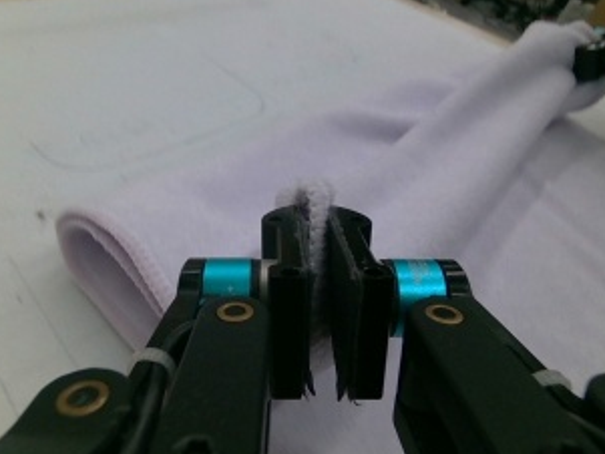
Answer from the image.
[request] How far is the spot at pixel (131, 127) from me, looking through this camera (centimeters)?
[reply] 23.8
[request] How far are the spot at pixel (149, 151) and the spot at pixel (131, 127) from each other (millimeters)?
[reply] 25
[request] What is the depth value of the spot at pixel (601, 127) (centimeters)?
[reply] 38.4
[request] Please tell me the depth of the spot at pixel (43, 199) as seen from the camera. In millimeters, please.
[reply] 186
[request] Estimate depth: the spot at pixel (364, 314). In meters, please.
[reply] 0.080
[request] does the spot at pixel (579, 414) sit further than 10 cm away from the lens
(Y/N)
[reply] N
